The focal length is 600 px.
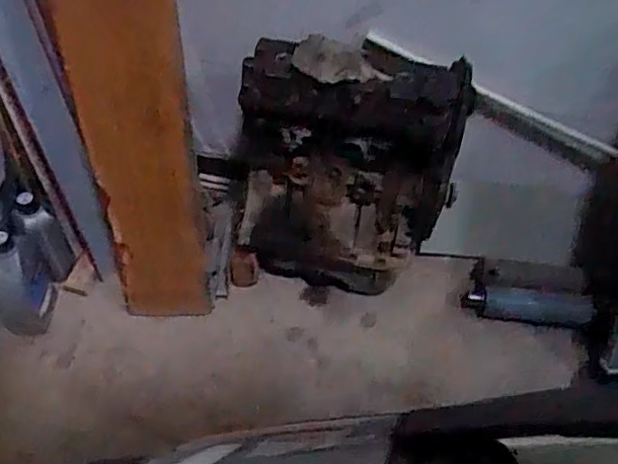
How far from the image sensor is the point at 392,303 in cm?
134.4

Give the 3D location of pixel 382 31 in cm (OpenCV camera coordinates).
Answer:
(13.6, -36.9, 110.2)

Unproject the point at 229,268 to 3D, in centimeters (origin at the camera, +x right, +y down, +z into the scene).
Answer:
(-17.5, 8.1, 131.4)

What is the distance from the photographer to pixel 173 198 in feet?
3.85

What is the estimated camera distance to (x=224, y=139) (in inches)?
51.55

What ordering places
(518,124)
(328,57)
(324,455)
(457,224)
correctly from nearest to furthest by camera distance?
1. (324,455)
2. (328,57)
3. (518,124)
4. (457,224)

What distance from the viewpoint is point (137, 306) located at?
1.30m

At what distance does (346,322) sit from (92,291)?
0.56 m

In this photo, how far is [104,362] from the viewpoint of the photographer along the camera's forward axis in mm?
1257

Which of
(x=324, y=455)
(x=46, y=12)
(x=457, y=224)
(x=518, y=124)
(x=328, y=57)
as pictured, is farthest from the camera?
(x=457, y=224)

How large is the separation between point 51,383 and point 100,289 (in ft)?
0.70

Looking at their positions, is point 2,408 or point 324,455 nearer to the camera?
point 324,455

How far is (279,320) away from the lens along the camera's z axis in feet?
4.37

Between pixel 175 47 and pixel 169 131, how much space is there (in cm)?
18.5

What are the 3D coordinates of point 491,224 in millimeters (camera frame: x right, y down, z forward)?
(427, -18, 1395)

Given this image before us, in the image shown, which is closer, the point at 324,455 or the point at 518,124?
the point at 324,455

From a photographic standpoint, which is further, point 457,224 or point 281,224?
point 457,224

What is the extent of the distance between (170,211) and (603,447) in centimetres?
96.0

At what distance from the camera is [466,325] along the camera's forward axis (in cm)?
133.9

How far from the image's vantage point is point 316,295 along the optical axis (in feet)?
4.40

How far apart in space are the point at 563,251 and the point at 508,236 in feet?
0.42

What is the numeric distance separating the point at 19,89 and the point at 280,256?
1.978 feet

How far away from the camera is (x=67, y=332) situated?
50.29 inches
